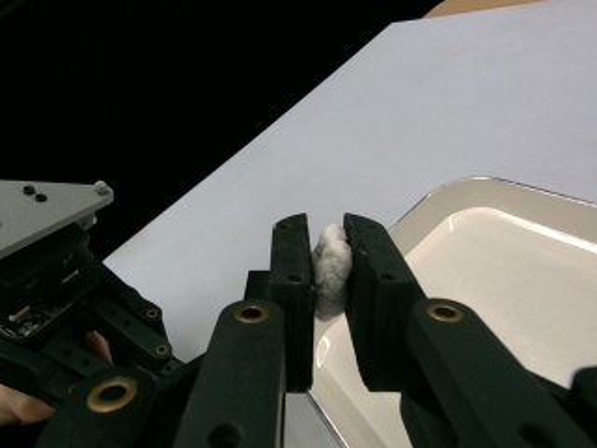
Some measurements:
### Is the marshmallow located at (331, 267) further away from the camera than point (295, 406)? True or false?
False

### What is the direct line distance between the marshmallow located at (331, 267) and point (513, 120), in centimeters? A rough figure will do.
25 centimeters

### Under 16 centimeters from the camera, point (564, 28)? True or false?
False

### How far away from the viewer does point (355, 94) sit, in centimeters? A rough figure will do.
47 centimeters

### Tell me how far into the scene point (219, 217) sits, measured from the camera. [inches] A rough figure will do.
17 inches

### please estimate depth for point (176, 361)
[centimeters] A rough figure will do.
20 centimeters

